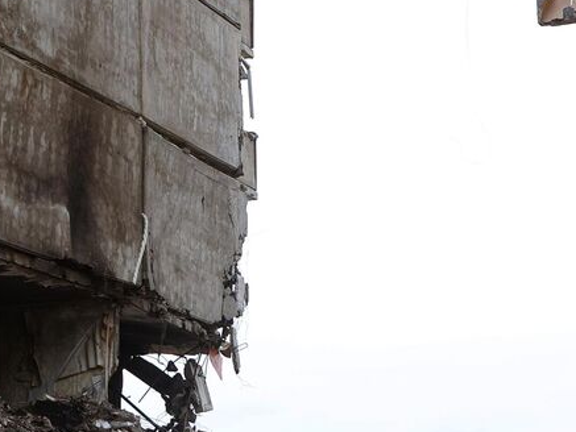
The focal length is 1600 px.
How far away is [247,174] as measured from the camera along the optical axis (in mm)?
33940

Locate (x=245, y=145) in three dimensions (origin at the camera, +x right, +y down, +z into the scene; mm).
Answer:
(-914, -1512, 34428)

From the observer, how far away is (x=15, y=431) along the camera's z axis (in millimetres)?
22969

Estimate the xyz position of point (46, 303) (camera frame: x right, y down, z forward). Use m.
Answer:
(-4.26, 1.55, 28.01)

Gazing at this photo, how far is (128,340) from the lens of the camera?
3139cm

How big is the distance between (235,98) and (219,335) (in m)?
5.03

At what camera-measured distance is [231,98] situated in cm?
3305

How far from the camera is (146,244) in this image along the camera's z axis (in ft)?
94.2

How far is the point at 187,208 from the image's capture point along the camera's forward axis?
100 ft

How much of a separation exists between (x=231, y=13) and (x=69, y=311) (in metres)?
8.40

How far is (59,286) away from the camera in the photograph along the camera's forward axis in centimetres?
2648

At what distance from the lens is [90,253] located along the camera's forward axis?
88.1 ft

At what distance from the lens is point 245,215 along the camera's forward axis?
33813 mm

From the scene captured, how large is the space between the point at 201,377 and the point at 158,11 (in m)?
7.39

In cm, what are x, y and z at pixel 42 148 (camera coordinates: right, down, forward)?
(-397, -111, 2568)

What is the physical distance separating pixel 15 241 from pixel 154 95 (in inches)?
233

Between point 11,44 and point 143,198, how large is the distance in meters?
4.72
